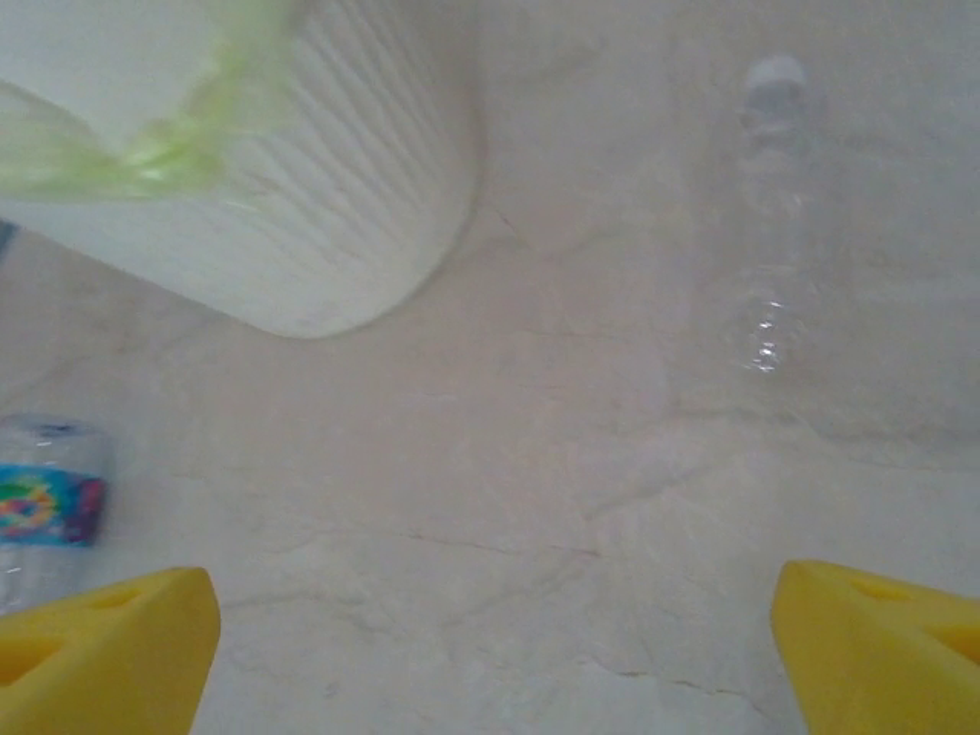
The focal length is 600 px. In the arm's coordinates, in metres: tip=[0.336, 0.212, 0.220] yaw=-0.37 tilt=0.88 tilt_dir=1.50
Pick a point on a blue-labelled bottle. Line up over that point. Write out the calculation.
Blue-labelled bottle: at (46, 507)
Going straight down, the gripper lands at: (645, 601)
Offset right in the picture ≈ -0.356 m
Offset up in the picture ≈ 0.056 m
Picture right, in the arm's axes = (cos(yaw), sin(yaw)) = (cos(-0.37), sin(-0.37)) = (0.932, -0.362)
Picture up, in the arm's axes = (-sin(yaw), cos(yaw)) = (0.362, 0.932)
Move = offset right * picture right + offset up * picture up = -0.356 * (0.932, -0.362) + 0.056 * (0.362, 0.932) = (-0.312, 0.181) m
Target = tip + move = (0.336, 0.212) + (-0.312, 0.181) = (0.024, 0.393) m
Length of the move = sqrt((-0.312)^2 + 0.181^2) = 0.361 m
Lined up before the move (within 0.02 m)? 0.361 >= 0.02, so no
